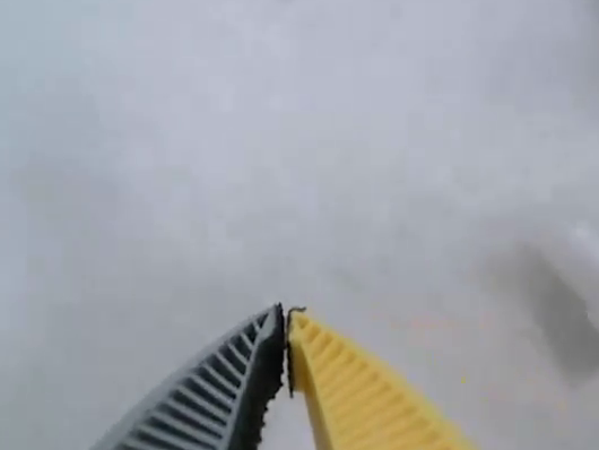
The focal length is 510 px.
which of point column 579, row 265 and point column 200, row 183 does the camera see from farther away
point column 200, row 183
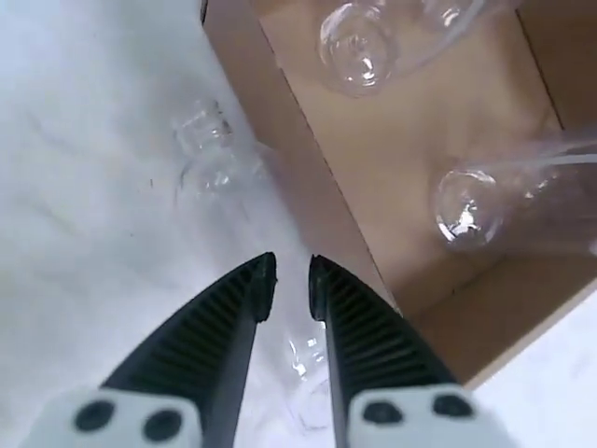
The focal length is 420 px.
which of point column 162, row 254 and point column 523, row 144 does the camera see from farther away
point column 523, row 144
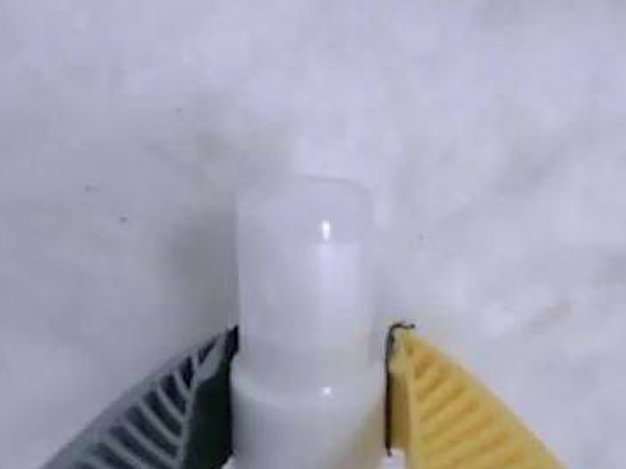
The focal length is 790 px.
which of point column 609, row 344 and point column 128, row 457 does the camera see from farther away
point column 609, row 344
